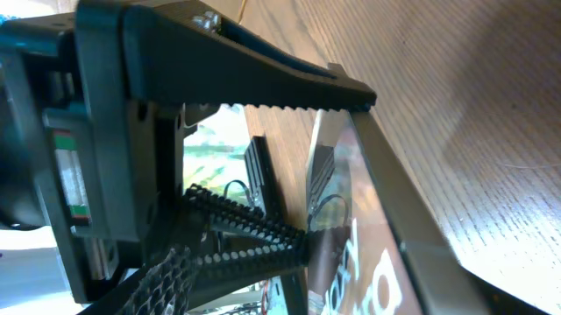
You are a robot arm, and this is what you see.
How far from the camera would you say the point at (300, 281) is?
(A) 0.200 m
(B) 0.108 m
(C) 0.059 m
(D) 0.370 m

(D)

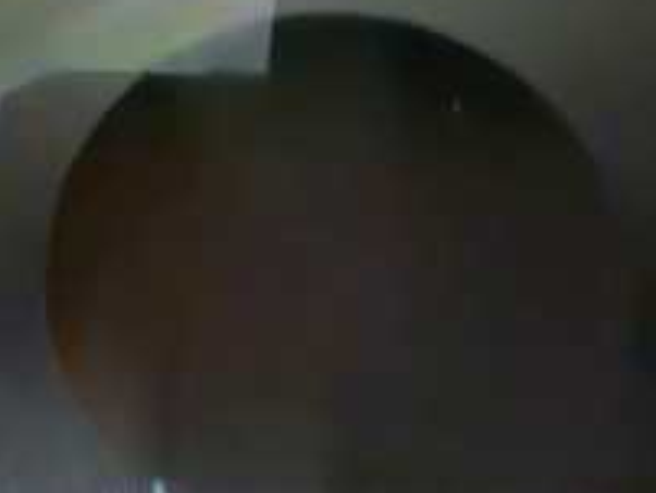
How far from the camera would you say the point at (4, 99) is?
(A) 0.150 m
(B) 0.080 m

(B)

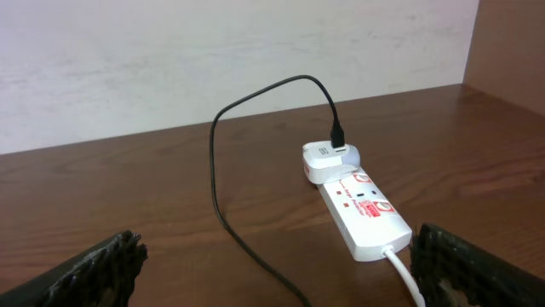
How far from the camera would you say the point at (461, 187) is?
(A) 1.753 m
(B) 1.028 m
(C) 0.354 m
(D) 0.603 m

(C)

